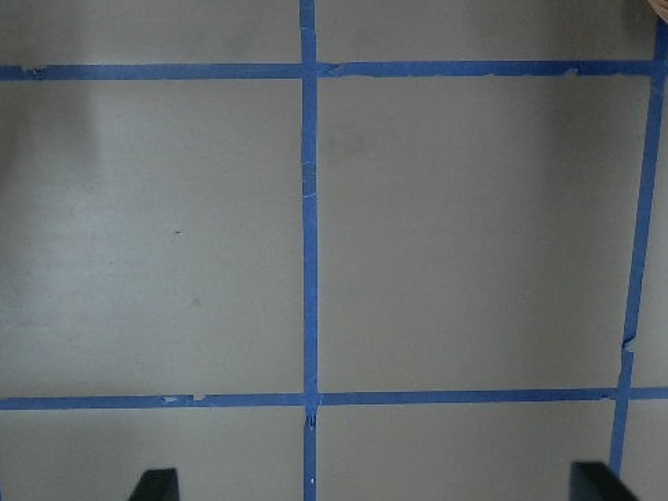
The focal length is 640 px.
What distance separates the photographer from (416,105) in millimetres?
437

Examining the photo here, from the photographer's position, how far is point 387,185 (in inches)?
17.65

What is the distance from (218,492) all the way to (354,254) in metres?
0.21

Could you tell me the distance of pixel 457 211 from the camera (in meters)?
0.46

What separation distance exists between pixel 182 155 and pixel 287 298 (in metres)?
0.12

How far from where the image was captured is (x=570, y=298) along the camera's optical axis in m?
0.47

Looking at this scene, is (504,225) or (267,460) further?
(267,460)

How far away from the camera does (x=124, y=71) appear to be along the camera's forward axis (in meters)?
0.42

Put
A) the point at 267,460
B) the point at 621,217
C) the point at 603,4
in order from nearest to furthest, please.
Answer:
the point at 603,4 → the point at 621,217 → the point at 267,460

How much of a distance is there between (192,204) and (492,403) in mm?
268

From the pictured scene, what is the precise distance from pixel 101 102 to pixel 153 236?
96 millimetres

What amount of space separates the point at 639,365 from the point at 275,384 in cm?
27.5

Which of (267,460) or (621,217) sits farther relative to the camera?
(267,460)

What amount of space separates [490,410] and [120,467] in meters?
0.29

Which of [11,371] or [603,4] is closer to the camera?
[603,4]

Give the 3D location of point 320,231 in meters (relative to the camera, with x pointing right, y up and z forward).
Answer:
(-0.009, 0.014, 0.454)

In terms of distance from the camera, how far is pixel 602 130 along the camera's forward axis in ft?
1.46

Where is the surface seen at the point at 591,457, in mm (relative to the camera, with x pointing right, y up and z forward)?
(201, -162, 504)

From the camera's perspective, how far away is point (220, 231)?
450 mm

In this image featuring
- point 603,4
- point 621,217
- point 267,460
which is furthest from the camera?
point 267,460

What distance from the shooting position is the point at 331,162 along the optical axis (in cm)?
44.3

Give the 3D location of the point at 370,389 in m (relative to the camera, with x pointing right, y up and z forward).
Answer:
(0.027, -0.105, 0.483)

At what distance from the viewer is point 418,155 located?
444 mm
